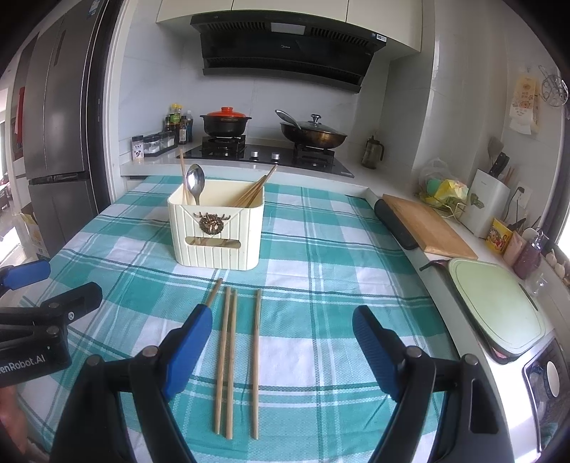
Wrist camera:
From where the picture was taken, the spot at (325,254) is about 46.8 cm away.
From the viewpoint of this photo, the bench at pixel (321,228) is 56.5 cm away.
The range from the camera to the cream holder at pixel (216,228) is 33.9 cm.
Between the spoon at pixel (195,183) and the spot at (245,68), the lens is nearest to the spoon at pixel (195,183).
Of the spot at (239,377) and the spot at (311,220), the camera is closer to the spot at (239,377).
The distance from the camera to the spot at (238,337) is 28.1 cm.
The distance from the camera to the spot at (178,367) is 7.2 cm.
